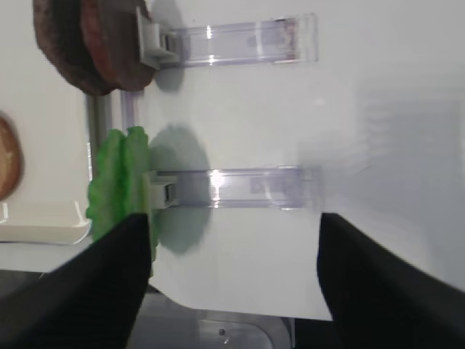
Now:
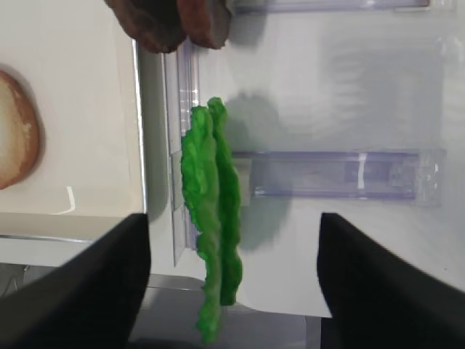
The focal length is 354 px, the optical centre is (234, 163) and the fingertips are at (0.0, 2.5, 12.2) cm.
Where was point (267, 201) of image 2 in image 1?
[191, 211]
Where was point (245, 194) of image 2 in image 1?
[160, 198]
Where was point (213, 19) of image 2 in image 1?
[123, 70]
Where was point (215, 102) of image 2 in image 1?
[137, 128]
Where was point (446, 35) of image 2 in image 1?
[312, 80]
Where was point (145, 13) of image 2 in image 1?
[80, 68]
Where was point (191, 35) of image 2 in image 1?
[107, 81]
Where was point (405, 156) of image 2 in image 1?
[294, 171]
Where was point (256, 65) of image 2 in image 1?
[179, 104]
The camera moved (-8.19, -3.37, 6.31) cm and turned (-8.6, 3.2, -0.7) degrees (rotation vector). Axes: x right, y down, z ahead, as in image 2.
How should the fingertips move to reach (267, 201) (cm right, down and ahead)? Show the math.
In image 1: (191, 211)
Lens distortion: small
Corrected for the turn = (191, 211) rotated by (8.6, -3.2, 0.7) degrees = (171, 157)
Parallax in x = 171 - 267 = -96 px
Pixels from centre = 171 - 234 = -63 px
Depth = (focal length * move right - pixels from centre * move ahead) / parallax = (354 * (-8.19) - (-63) * 6.31) / (-96) = (-2899.26 - (-397.53)) / (-96) = -2501.73 / (-96) = 26.1 cm
Right of the camera = (x - centre x) * depth / focal length = (267 - 234) * 26.1 / 354 = 2.4 cm
Down from the camera = (y - centre y) * depth / focal length = (201 - 163) * 26.1 / 354 = 2.8 cm
Offset = (right, down, depth) - fingertips = (2.4, 2.8, 26.1) - (0.0, 2.5, 12.2) = (2.4, 0.3, 13.9) cm
If I closed now, would that point be between the fingertips? no
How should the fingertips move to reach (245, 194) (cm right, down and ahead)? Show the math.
In image 1: (160, 198)
Lens distortion: small
Corrected for the turn = (160, 198) rotated by (8.6, -3.2, 0.7) degrees = (139, 144)
Parallax in x = 139 - 245 = -106 px
Pixels from centre = 139 - 234 = -95 px
Depth = (focal length * move right - pixels from centre * move ahead) / parallax = (354 * (-8.19) - (-95) * 6.31) / (-106) = (-2899.26 - (-599.45)) / (-106) = -2299.81 / (-106) = 21.7 cm
Right of the camera = (x - centre x) * depth / focal length = (245 - 234) * 21.7 / 354 = 0.7 cm
Down from the camera = (y - centre y) * depth / focal length = (194 - 163) * 21.7 / 354 = 1.9 cm
Offset = (right, down, depth) - fingertips = (0.7, 1.9, 21.7) - (0.0, 2.5, 12.2) = (0.7, -0.6, 9.5) cm
If I closed now, would that point be between the fingertips? no
